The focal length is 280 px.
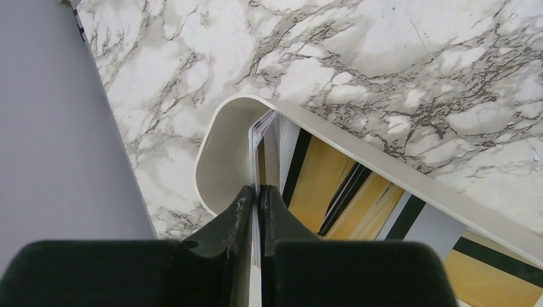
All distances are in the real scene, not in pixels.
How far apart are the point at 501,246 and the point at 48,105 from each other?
1.672ft

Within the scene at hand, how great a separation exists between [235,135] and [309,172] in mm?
73

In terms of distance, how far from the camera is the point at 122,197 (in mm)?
396

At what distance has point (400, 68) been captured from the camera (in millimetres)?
223

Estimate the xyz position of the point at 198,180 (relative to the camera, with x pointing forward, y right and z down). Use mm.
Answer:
(222, -60, 19)

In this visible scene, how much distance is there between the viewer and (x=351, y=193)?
236 mm

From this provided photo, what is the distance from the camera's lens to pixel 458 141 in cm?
21.2

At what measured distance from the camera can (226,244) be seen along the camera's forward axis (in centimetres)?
7.3

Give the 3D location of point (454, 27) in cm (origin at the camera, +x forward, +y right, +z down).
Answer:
(20.4, 13.5, -9.7)

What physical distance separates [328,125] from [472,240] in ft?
0.471

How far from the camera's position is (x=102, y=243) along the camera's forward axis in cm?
3.3

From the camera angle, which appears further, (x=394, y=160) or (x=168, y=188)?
(x=168, y=188)

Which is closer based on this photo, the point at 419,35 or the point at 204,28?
the point at 419,35

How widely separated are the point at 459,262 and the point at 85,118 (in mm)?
475

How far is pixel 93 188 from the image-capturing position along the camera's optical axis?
1.219 ft

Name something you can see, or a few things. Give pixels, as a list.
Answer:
- half-hidden credit card (254, 146)

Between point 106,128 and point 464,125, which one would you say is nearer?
point 464,125

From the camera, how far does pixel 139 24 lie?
0.339 m
